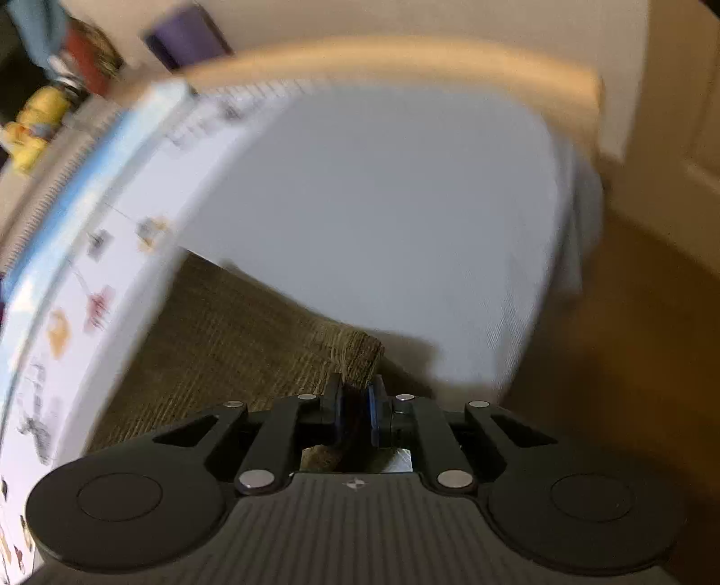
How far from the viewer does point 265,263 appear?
11.22 inches

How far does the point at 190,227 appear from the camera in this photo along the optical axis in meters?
0.351

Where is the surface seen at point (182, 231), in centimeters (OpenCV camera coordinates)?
(-21.1, -8.5, 35.4)

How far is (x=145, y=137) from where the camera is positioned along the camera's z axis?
0.558 metres

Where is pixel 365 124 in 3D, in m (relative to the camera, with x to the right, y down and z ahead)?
(0.007, -0.198, 0.336)

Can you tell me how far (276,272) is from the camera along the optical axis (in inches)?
10.91

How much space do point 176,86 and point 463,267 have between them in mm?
772

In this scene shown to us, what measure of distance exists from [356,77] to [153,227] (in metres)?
0.348

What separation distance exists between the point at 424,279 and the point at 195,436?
0.188 m

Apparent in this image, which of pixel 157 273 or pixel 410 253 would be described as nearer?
pixel 410 253

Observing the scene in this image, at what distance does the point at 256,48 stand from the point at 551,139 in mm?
1092

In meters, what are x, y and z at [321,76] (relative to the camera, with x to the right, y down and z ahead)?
(-0.058, -0.344, 0.423)

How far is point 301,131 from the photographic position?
1.208ft

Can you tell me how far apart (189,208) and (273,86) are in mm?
269

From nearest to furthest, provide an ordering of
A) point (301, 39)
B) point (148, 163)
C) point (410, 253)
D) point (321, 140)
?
point (410, 253), point (321, 140), point (148, 163), point (301, 39)

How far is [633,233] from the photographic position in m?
0.583

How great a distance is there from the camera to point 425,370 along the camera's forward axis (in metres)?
0.205

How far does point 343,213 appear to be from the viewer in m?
0.283

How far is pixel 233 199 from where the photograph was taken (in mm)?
346

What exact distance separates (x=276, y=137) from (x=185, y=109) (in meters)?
0.386

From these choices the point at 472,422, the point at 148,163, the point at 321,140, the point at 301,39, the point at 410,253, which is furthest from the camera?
the point at 301,39

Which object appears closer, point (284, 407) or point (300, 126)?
point (284, 407)
